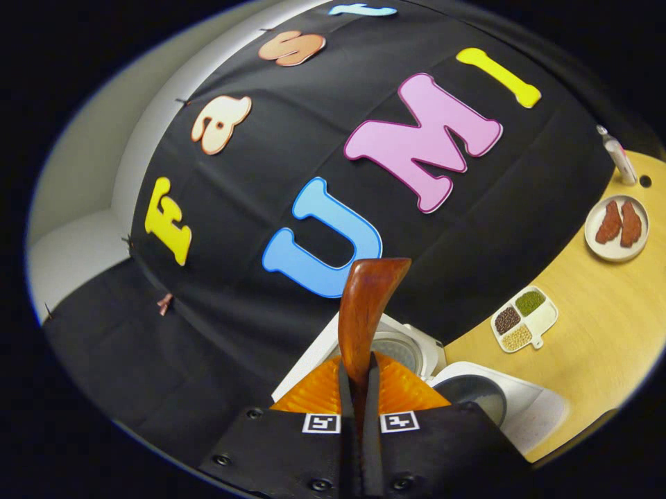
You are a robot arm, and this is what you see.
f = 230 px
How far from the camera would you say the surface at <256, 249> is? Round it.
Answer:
66 cm
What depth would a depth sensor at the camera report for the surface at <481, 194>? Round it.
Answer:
44 cm
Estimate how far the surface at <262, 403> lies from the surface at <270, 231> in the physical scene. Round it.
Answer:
88 cm
